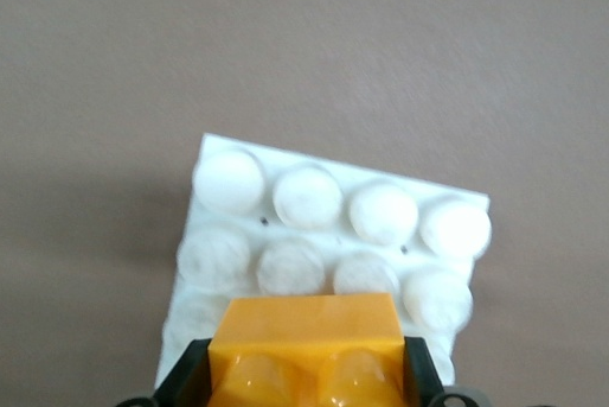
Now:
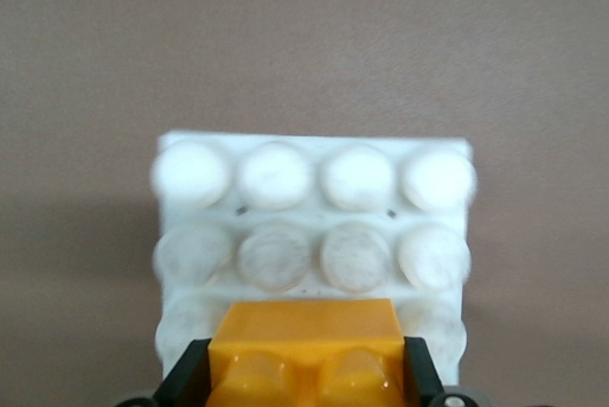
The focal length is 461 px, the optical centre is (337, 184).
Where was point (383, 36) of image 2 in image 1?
[407, 73]
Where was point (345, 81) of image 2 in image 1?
[366, 111]
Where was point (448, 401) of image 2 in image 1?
on the gripper
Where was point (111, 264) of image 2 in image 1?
[119, 264]
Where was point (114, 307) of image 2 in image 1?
[116, 307]
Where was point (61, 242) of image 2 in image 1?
[70, 238]
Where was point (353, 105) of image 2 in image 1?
[372, 135]
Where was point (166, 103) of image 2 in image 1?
[191, 114]
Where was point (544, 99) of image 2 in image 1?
[550, 149]
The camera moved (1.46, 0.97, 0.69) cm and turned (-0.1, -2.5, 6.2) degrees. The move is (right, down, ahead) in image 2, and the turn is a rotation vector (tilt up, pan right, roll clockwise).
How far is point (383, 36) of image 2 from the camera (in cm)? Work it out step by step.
Match in image 1: (407, 73)
Lens distortion: small
Corrected for the turn = (407, 73) rotated by (0.1, 2.5, -6.2) degrees = (415, 63)
Parallax in x = 415 - 383 = 32 px
Pixels from centre = 415 - 337 = 78 px
Depth = (focal length · move right - pixels from centre · move ahead) / parallax = (461 · 1.46 - 78 · 0.69) / 32 = (673.06 - 53.82) / 32 = 619.24 / 32 = 19.4 cm
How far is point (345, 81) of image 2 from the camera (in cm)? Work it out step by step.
Match in image 1: (366, 111)
Lens distortion: small
Corrected for the turn = (366, 111) rotated by (0.1, 2.5, -6.2) degrees = (378, 106)
Parallax in x = 378 - 345 = 33 px
Pixels from centre = 378 - 337 = 41 px
Depth = (focal length · move right - pixels from centre · move ahead) / parallax = (461 · 1.46 - 41 · 0.69) / 33 = (673.06 - 28.29) / 33 = 644.77 / 33 = 19.5 cm
